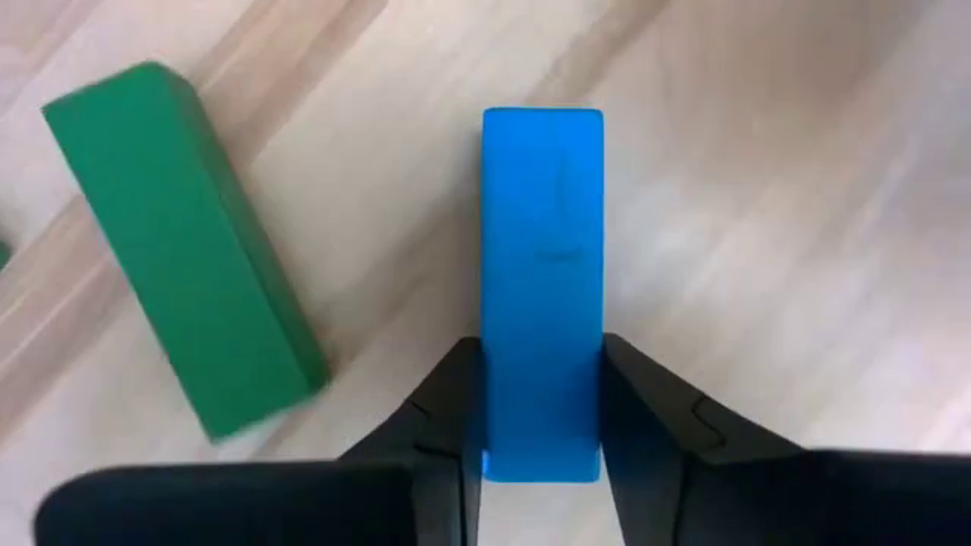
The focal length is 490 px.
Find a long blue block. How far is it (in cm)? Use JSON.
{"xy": [540, 143], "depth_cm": 9.5}
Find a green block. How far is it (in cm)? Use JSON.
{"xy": [129, 123], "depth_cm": 9.3}
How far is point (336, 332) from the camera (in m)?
0.110
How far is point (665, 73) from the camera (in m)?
0.114
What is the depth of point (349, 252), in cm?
11.0
